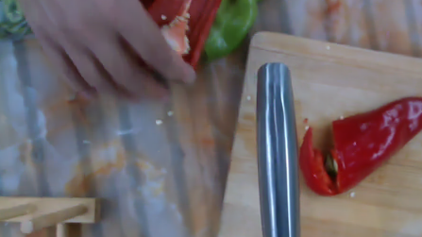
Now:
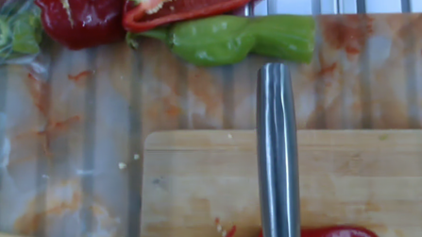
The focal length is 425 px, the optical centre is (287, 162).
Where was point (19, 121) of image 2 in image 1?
[48, 92]
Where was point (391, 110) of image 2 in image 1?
[394, 39]
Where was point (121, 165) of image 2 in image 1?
[158, 122]
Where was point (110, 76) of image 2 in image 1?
hidden
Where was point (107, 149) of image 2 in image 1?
[140, 108]
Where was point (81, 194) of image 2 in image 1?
[124, 152]
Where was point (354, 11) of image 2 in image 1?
out of view
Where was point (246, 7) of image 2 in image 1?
out of view
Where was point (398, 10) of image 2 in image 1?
out of view
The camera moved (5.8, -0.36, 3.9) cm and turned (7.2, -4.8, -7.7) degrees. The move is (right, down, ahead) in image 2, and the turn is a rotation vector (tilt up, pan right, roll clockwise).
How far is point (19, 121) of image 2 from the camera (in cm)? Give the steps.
In image 1: (48, 92)
Lens distortion: small
Corrected for the turn = (48, 92) rotated by (-7.2, 4.8, 7.7) degrees = (103, 120)
Disparity in x = 103 - 19 = 84 px
Pixels from centre = 103 - 287 = -184 px
Depth = (focal length * move right - pixels from centre * move ahead) / disparity = (425 * 5.8 - (-184) * 3.9) / 84 = (2465 - (-717.6)) / 84 = 3182.6 / 84 = 37.9 cm
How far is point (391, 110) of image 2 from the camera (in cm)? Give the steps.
In image 1: (394, 39)
Lens distortion: small
Corrected for the turn = (394, 39) rotated by (-7.2, 4.8, 7.7) degrees = (442, 110)
Disparity in x = 442 - 391 = 51 px
Pixels from centre = 442 - 287 = 155 px
Depth = (focal length * move right - pixels from centre * move ahead) / disparity = (425 * 5.8 - 155 * 3.9) / 51 = (2465 - 604.5) / 51 = 1860.5 / 51 = 36.5 cm
